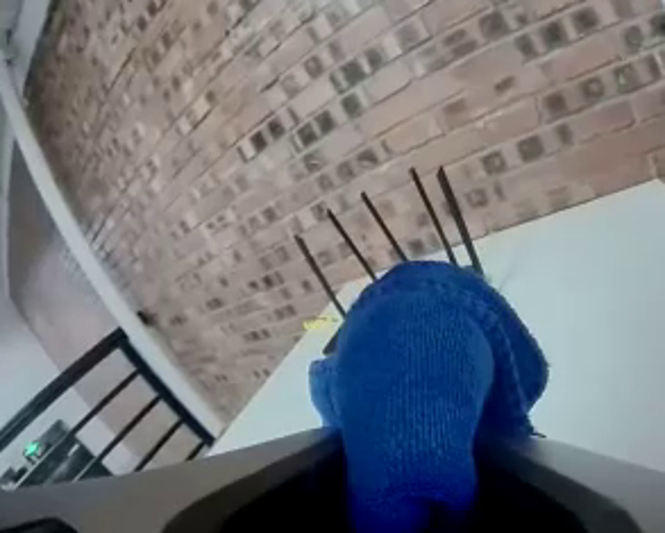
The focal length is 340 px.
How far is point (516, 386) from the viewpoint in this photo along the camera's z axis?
0.311ft

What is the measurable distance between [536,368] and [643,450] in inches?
8.70

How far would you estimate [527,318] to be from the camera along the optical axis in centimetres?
41.3

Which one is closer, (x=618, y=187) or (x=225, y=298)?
(x=618, y=187)

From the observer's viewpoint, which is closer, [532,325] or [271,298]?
[532,325]

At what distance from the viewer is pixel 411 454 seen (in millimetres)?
81

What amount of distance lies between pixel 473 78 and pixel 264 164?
60.0cm

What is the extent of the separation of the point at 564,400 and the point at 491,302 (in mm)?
270

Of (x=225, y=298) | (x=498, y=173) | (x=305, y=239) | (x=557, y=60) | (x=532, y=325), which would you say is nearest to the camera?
(x=532, y=325)

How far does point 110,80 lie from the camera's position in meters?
1.145

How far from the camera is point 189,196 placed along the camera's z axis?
119.2 cm

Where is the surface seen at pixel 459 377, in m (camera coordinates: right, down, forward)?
(0.035, 0.032, 0.090)

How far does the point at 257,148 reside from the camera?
3.080ft

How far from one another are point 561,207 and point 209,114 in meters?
0.977

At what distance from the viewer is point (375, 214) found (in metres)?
0.616

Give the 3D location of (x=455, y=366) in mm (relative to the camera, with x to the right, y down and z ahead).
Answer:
(34, 29, 91)

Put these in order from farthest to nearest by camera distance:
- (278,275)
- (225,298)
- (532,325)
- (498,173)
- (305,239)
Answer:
(225,298) → (278,275) → (305,239) → (498,173) → (532,325)

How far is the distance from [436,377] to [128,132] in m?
1.490

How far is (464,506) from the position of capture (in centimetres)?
7.8

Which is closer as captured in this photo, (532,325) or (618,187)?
(532,325)

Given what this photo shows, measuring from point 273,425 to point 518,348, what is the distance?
537mm

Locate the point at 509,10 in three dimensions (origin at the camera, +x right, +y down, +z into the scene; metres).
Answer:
(0.306, -0.484, 0.485)

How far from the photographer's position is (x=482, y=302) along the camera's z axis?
104mm
